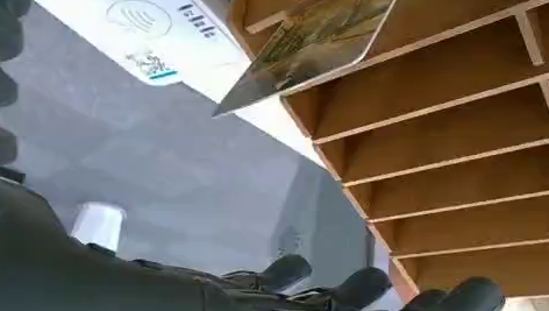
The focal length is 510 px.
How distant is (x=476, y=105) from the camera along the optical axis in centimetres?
20.2

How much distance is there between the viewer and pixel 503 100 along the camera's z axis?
193 mm

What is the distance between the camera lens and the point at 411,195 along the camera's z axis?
0.228 m

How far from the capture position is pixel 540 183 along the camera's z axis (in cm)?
19.0
